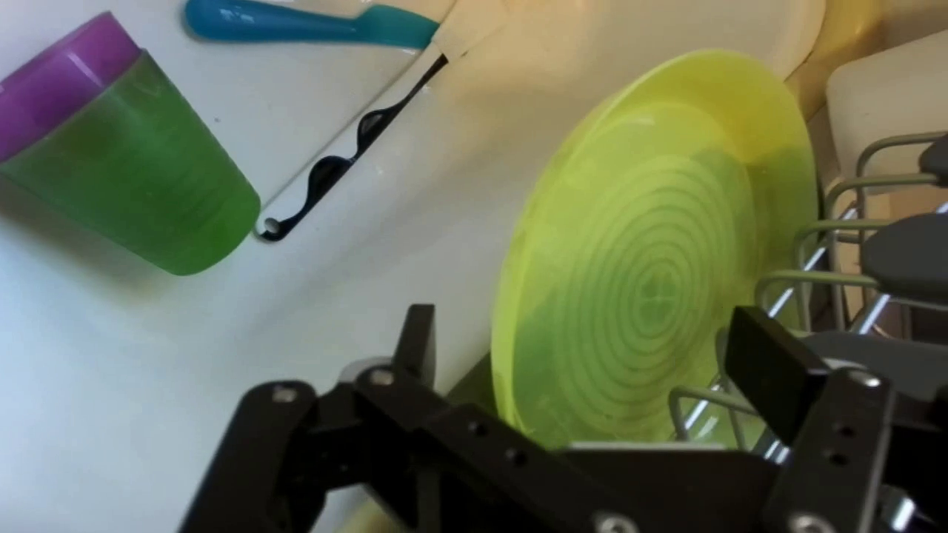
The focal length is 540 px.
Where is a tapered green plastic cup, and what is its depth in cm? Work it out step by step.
Position in the image: (133, 169)
Edges: (75, 114), (200, 271)
Apparent span = sqrt((200 - 75)**2 + (271 - 114)**2) = 201 px
Real span ~ 8.2 cm
Depth = focal length * real span / apparent span = 540 * 8.2 / 201 = 22.0 cm
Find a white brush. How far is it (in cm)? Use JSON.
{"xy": [301, 198], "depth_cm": 32.4}
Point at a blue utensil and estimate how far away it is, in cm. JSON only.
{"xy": [357, 30], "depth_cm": 33.1}
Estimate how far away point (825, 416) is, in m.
0.096
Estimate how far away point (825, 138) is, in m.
0.333
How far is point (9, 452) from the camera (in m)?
0.251
